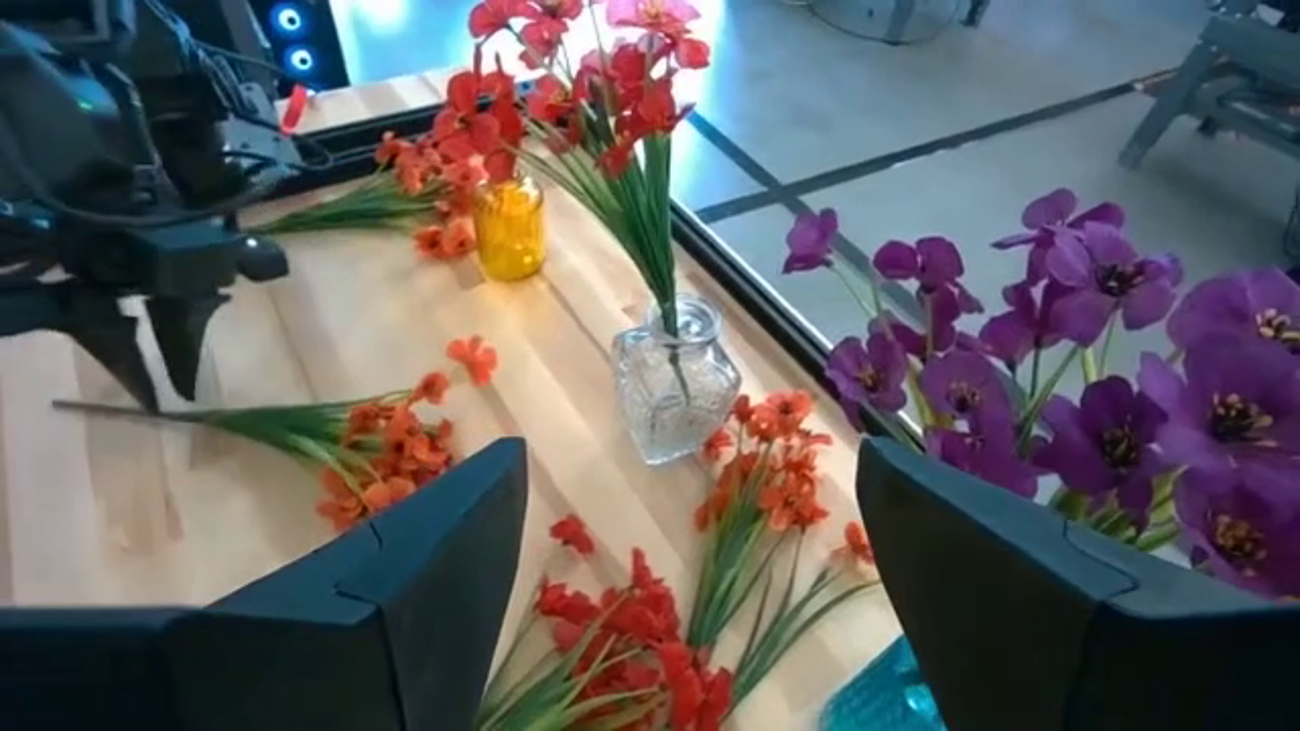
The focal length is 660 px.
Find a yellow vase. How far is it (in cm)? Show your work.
Position in the image: (508, 206)
Endpoints: (477, 231), (544, 226)
Size in pixels = sqrt((544 - 477)**2 + (231 - 226)**2) = 67 px
Actual size ~ 5.8 cm
Distance from the camera = focal length * actual size / size in pixels = 660 * 5.8 / 67 = 57.1 cm
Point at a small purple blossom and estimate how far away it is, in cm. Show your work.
Position in the image: (809, 240)
Endpoints: (807, 268), (815, 213)
Size in pixels = sqrt((815 - 807)**2 + (268 - 213)**2) = 56 px
Actual size ~ 2.2 cm
Distance from the camera = focal length * actual size / size in pixels = 660 * 2.2 / 56 = 25.9 cm
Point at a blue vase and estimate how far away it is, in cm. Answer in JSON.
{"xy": [882, 701], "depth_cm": 30.3}
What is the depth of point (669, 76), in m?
0.293
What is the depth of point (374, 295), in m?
0.567
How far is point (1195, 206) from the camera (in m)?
2.393
